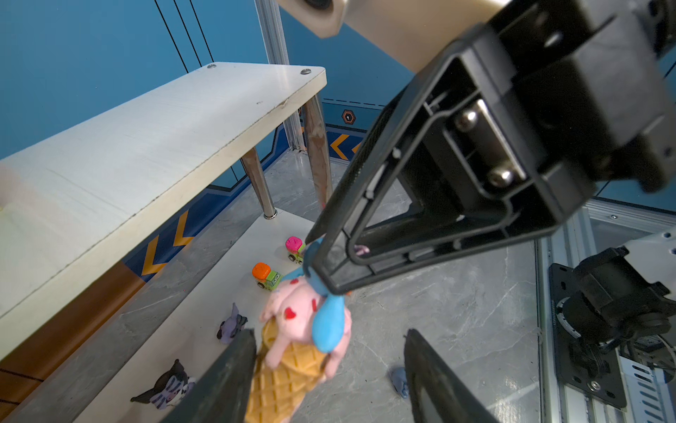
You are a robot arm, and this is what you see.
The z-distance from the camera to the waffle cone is 8cm.
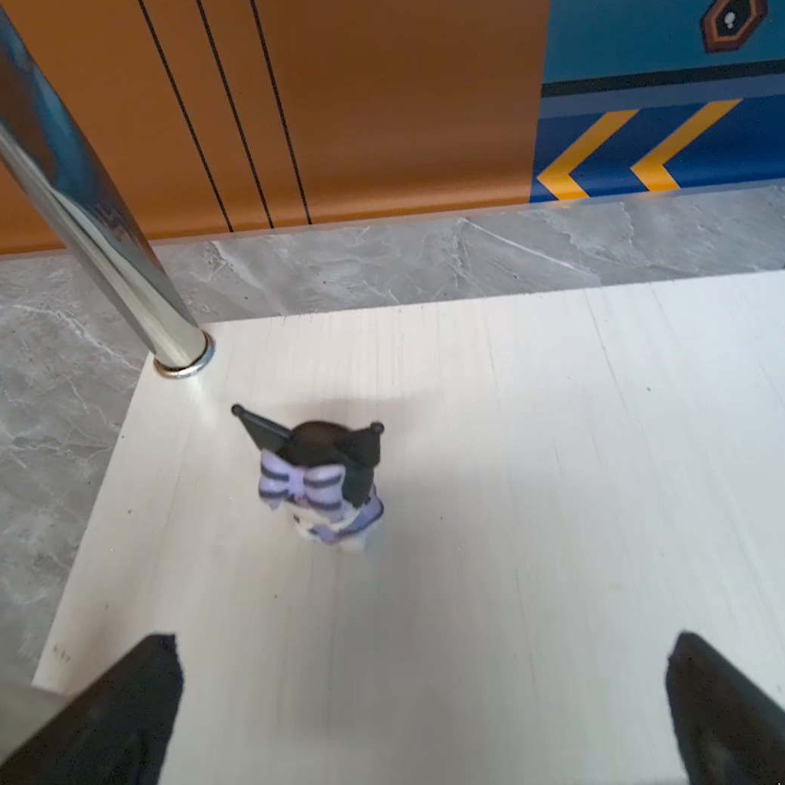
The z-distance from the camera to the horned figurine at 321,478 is 16cm.
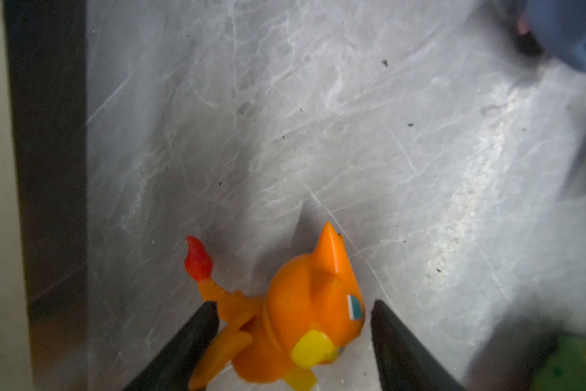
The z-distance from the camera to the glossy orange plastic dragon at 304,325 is 8cm.
